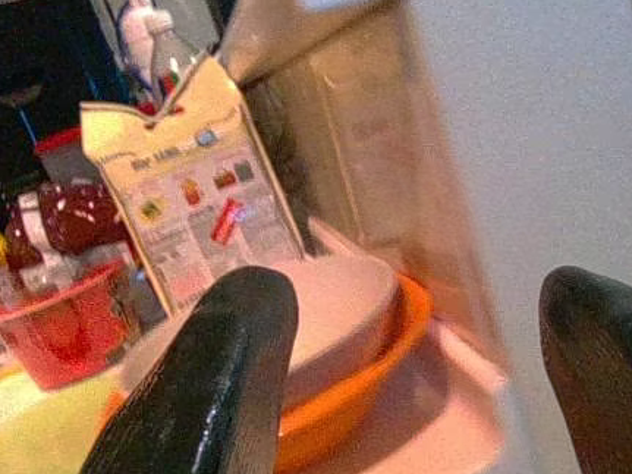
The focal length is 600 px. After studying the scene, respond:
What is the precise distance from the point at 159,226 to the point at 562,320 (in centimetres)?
47.6

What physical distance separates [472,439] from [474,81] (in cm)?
15.6

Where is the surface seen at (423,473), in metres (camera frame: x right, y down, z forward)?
(0.047, 0.103, 0.258)

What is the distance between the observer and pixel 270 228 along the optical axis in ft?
1.759

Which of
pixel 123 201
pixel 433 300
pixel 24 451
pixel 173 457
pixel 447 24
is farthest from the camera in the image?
pixel 123 201

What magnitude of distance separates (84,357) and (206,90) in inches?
10.01

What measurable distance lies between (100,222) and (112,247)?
27 millimetres

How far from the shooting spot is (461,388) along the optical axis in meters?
0.277

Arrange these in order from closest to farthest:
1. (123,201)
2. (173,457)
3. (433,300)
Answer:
(173,457) → (433,300) → (123,201)

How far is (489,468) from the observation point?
0.247 meters

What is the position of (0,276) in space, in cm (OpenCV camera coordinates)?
(-30.4, 3.8, 60.6)

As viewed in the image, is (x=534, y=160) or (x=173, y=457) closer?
(x=173, y=457)

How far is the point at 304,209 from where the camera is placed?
0.576 metres

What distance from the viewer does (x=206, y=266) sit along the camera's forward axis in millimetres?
539

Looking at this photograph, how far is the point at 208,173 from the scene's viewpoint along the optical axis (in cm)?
53.2

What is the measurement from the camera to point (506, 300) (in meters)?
0.241

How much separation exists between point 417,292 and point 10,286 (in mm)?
464

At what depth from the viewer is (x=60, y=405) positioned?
47.7 centimetres

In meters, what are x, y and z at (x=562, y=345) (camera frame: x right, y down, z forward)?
(0.040, 0.018, 0.095)

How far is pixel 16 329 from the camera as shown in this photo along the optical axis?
52.4 centimetres

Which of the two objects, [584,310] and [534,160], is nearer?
[584,310]
